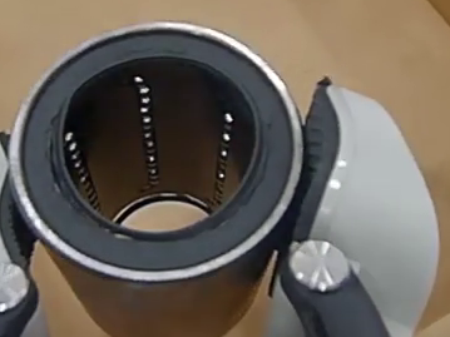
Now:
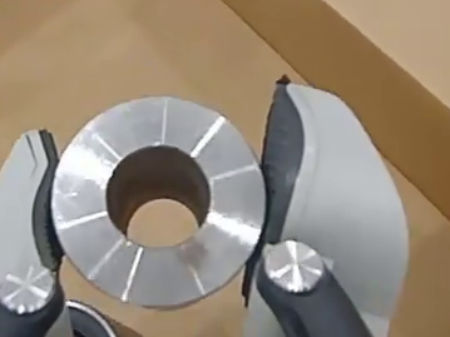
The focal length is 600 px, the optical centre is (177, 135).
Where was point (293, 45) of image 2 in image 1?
out of view
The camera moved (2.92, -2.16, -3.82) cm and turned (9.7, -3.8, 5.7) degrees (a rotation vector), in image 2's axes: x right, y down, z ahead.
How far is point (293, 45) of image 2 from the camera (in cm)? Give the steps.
Same point in image 1: out of view, so can't triangulate
Depth ≈ 27.4 cm
